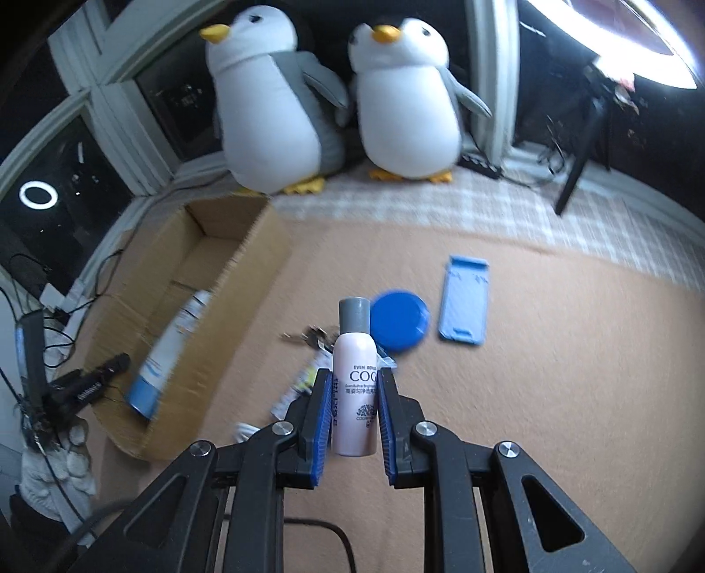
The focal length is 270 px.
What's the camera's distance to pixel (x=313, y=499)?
About 15.8 centimetres
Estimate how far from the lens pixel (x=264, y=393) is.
About 20.7 centimetres
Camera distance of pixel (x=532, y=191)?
About 27.0 centimetres
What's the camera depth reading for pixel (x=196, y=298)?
About 24.6 centimetres
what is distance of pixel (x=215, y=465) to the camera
About 6.1 centimetres
